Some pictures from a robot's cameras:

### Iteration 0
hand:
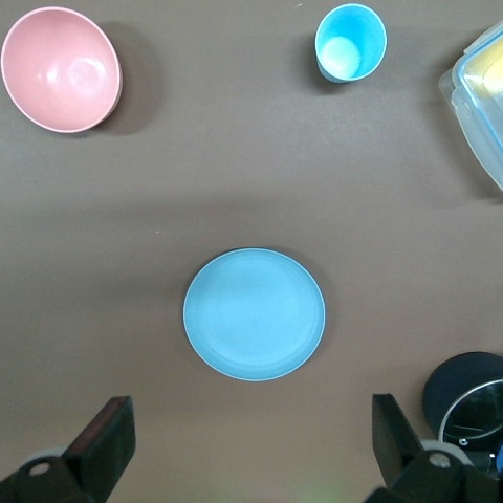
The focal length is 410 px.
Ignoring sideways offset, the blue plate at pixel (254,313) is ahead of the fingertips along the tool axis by 42.4cm.

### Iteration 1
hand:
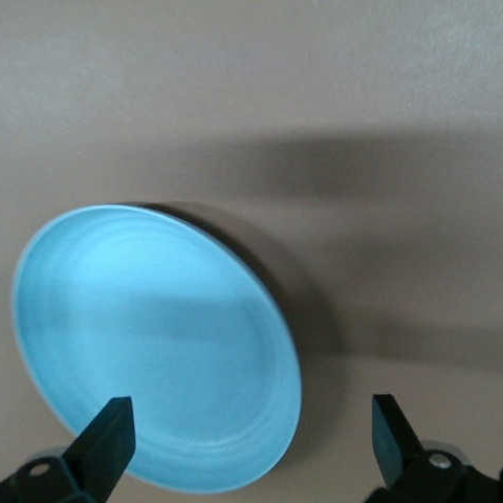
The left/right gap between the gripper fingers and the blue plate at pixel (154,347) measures 7.4cm left.
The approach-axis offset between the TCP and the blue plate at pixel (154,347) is 10.8cm.
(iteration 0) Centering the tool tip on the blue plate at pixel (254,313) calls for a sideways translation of 2.5cm left.
